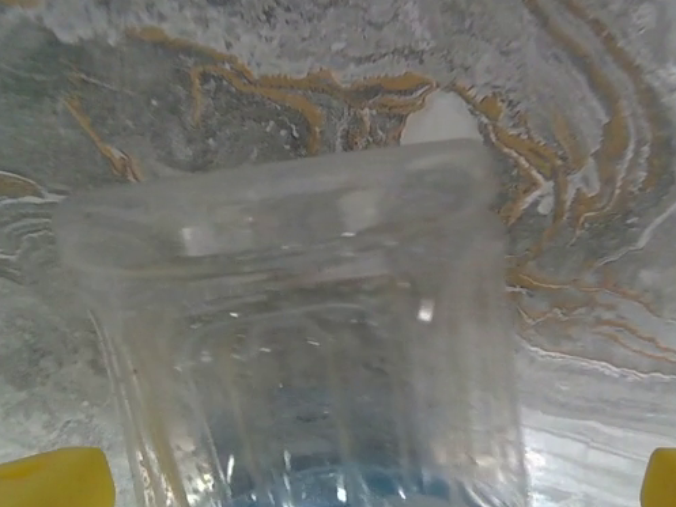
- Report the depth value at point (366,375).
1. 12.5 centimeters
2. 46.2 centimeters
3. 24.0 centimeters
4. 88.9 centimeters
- 1
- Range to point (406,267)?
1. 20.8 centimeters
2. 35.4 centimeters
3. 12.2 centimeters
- 3
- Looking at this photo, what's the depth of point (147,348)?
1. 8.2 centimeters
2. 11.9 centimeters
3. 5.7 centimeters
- 2
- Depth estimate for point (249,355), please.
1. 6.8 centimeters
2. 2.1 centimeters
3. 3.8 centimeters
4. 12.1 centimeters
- 4
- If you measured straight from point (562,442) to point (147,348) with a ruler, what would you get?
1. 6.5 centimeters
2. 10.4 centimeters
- 2
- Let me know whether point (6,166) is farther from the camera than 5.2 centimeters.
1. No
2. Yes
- 2
